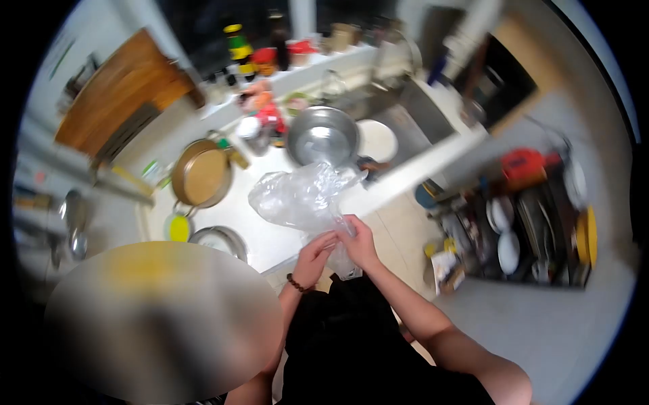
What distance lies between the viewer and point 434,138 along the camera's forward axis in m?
0.998

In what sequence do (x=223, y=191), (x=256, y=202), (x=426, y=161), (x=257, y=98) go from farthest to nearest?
(x=426, y=161)
(x=223, y=191)
(x=257, y=98)
(x=256, y=202)

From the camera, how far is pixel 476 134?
0.819m

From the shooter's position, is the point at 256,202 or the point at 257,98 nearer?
the point at 256,202

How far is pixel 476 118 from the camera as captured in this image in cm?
81.7

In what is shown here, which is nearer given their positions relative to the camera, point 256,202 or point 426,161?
point 256,202

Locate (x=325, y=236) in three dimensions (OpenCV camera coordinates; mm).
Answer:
(-10, 87, 460)

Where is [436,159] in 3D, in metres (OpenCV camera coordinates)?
(0.472, -0.170, 0.826)

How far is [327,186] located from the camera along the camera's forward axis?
0.412 meters

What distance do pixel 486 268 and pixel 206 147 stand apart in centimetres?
180.6

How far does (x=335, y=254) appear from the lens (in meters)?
0.490

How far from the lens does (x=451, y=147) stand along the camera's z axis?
83.5cm

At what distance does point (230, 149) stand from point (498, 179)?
123.1 centimetres

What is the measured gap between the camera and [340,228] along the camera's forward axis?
48.2 centimetres

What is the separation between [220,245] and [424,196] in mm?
1439

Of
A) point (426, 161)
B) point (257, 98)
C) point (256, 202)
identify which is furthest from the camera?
point (426, 161)

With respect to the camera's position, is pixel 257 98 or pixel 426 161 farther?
pixel 426 161

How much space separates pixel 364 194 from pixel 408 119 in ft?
2.097

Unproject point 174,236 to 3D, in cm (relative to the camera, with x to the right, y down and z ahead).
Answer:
(-63.0, 15.8, 65.9)

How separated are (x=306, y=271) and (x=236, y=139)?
0.540 m

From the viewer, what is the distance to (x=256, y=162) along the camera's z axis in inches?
30.95

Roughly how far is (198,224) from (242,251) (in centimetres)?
23.8

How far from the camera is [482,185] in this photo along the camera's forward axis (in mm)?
947
